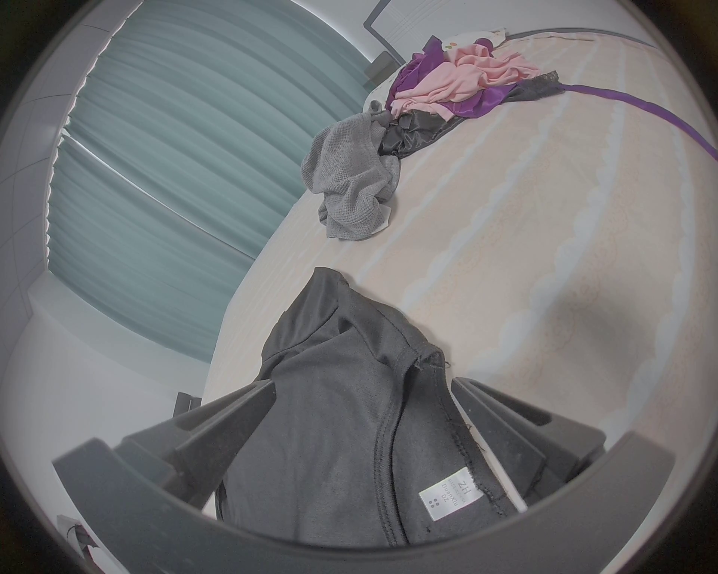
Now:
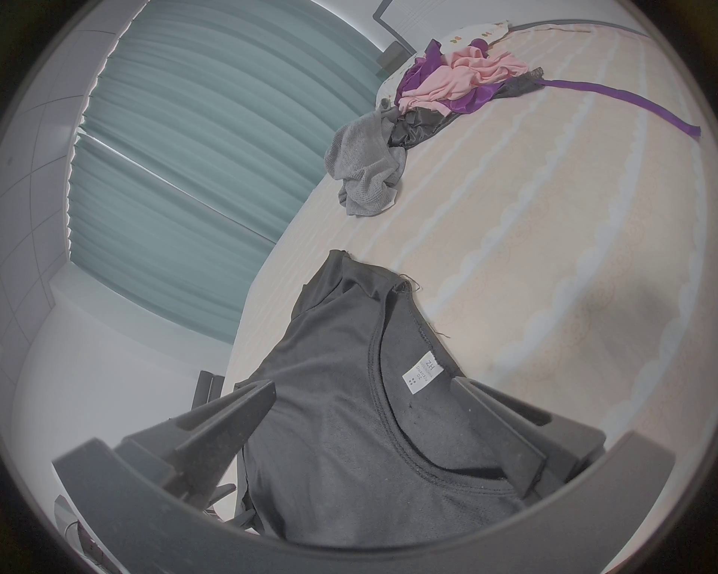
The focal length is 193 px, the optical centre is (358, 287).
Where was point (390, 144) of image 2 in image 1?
[381, 151]
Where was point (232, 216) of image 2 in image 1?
[210, 230]
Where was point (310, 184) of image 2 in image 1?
[293, 199]
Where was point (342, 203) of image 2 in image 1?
[323, 221]
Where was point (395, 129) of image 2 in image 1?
[386, 135]
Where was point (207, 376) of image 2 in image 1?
[185, 398]
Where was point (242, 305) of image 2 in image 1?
[220, 324]
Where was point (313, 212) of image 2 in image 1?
[293, 228]
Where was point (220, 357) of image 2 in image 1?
[198, 377]
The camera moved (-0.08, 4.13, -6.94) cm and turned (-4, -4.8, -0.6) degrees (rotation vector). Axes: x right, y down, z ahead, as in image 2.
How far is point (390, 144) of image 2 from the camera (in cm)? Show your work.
Match in image 1: (381, 151)
Lens distortion: too large to triangulate
Estimated depth ~ 34.6 cm
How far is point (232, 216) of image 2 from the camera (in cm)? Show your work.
Match in image 1: (210, 230)
Lens distortion: too large to triangulate
Estimated depth ~ 133.9 cm
